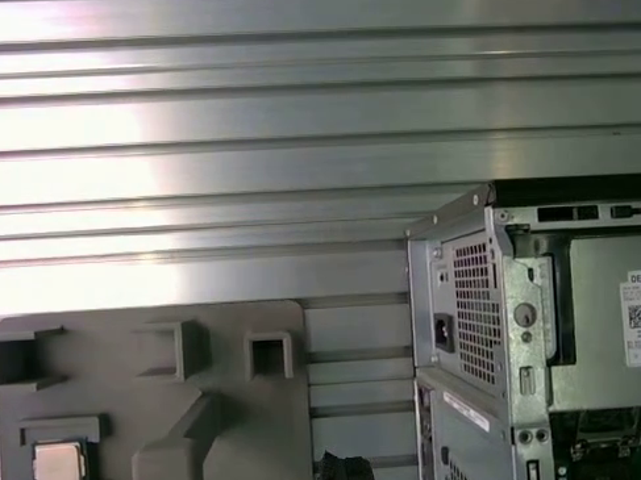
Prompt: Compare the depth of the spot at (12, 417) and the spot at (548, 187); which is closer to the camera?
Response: spot at (548, 187)

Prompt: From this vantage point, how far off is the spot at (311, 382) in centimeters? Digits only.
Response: 37.4

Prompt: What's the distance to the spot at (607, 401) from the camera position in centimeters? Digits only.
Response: 22.4

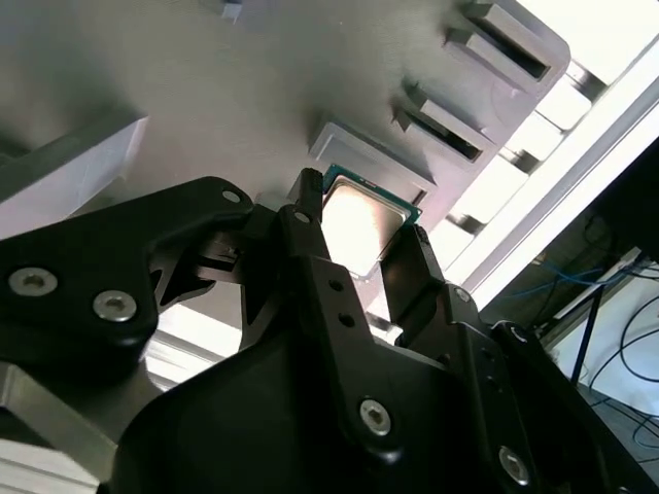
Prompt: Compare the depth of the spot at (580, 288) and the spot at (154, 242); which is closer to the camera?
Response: spot at (154, 242)

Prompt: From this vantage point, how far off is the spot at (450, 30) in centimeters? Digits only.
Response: 15.8

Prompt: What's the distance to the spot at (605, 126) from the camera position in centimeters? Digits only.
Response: 18.4

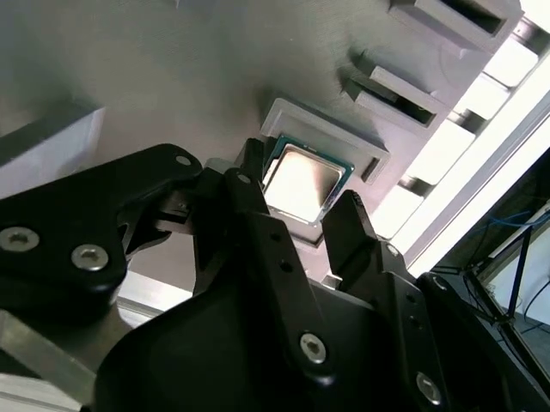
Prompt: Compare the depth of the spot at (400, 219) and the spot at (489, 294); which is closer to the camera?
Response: spot at (400, 219)

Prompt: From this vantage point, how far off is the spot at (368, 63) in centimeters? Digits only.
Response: 13.6

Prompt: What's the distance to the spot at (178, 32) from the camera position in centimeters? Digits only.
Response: 13.7

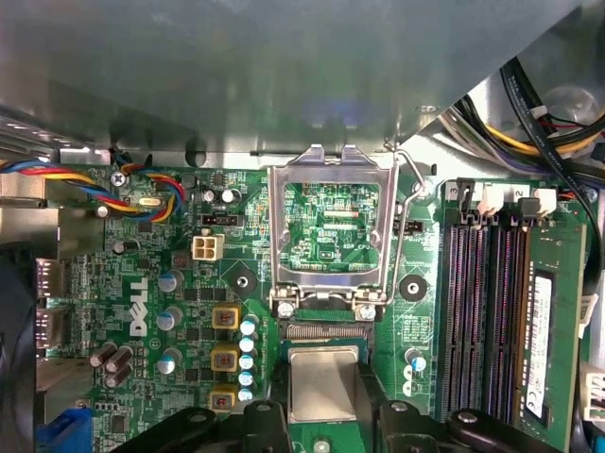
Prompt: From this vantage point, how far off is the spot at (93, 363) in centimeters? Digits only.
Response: 15.7

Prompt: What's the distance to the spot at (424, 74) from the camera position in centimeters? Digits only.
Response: 7.4

